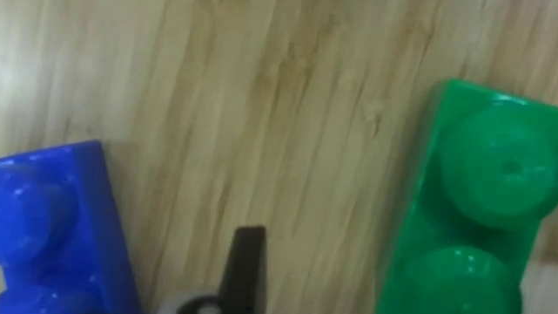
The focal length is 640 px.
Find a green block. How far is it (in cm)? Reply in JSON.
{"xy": [493, 166], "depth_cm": 13.3}
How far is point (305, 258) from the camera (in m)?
0.197
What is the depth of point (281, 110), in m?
0.191
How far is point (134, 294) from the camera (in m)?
0.200
